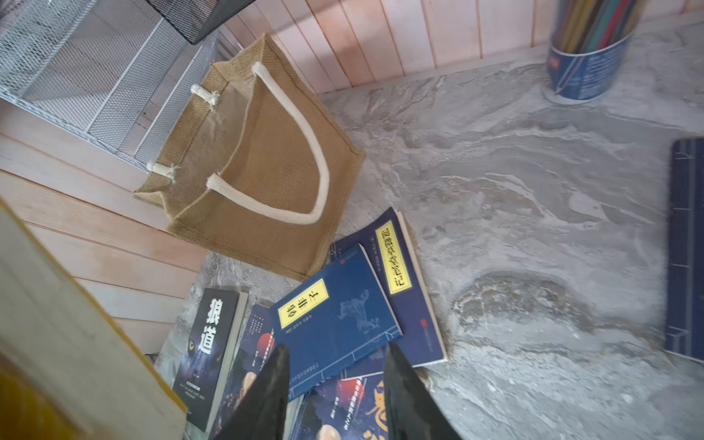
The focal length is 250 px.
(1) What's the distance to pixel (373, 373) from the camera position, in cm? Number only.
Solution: 29.3
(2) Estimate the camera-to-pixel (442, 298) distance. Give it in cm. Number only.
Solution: 30.3
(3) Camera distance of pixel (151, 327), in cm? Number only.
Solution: 60.9
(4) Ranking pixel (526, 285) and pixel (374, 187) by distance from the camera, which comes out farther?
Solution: pixel (374, 187)
